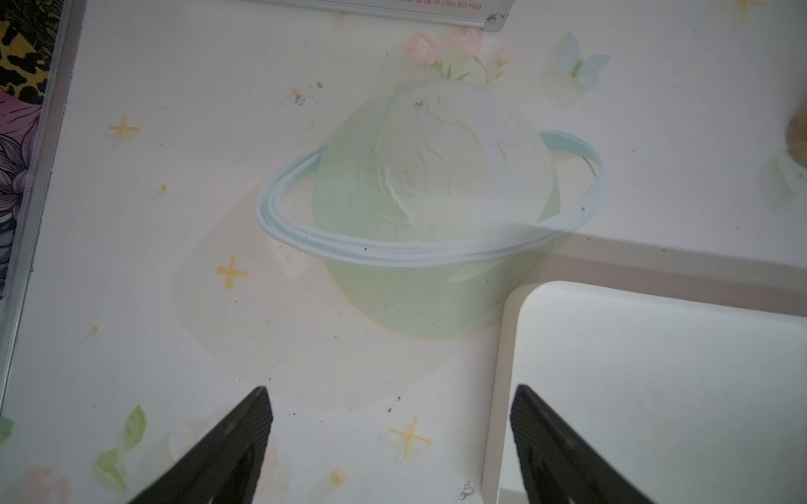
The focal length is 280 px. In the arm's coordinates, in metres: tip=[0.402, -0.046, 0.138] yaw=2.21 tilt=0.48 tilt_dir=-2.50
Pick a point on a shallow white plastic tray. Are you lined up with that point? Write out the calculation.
Shallow white plastic tray: at (676, 382)
Spot straight below the gripper: (395, 316)
Error right in the picture ≈ 0.216 m
Error up in the picture ≈ -0.048 m
Picture right, in the arm's axes = (cos(yaw), sin(yaw)) = (cos(2.21), sin(2.21)) = (-0.597, 0.803)
Picture up, in the arm's axes = (-sin(yaw), cos(yaw)) = (-0.803, -0.597)
Move = error right × picture right + error up × picture up = 0.216 × (-0.597, 0.803) + (-0.048) × (-0.803, -0.597) = (-0.090, 0.202) m
Goal = tip + move = (0.402, -0.046) + (-0.090, 0.202) = (0.312, 0.156) m
Distance to move = √((-0.090)² + 0.202²) = 0.221 m
Lined up (within 0.02 m)? 0.221 ≥ 0.02, so no
